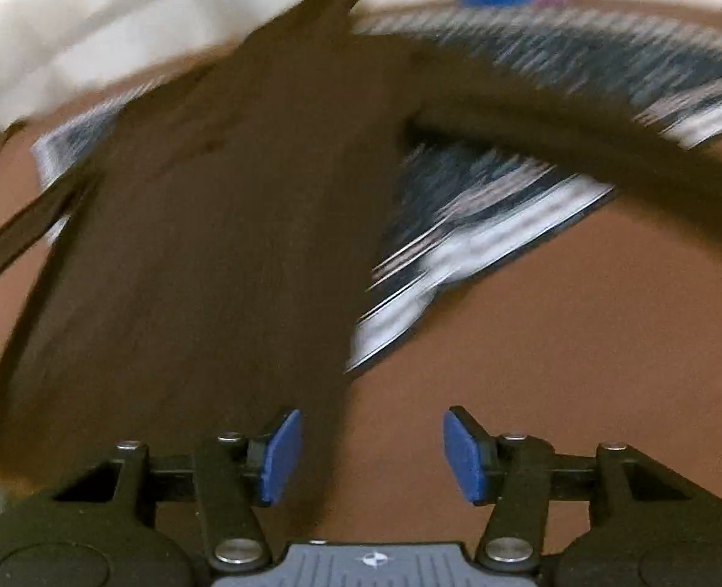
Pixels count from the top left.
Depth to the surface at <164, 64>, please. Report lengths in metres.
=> 0.628
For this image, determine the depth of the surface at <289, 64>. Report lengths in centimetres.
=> 44.1
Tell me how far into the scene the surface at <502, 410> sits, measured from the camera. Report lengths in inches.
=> 7.9
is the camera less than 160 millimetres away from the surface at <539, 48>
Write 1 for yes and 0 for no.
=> 0
